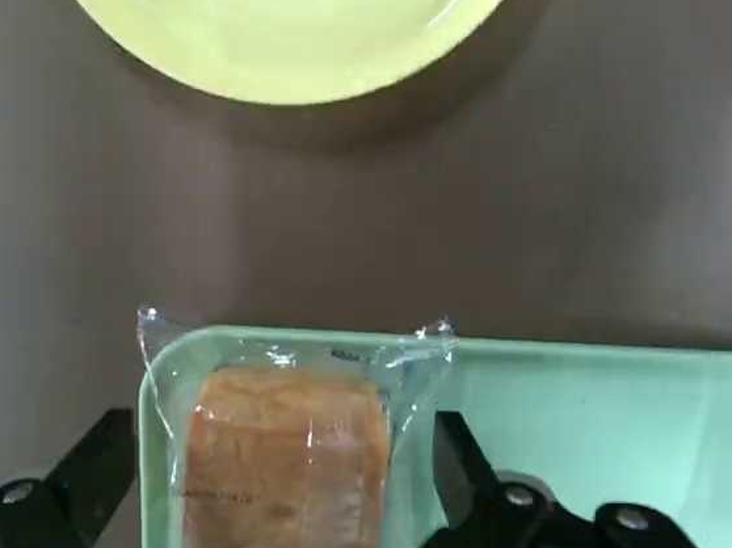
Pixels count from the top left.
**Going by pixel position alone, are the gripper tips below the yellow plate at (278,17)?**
Yes.

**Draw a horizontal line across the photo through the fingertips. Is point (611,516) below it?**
Yes.

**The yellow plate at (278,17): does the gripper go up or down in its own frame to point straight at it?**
Up.

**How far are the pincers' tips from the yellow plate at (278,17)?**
14.0 cm.

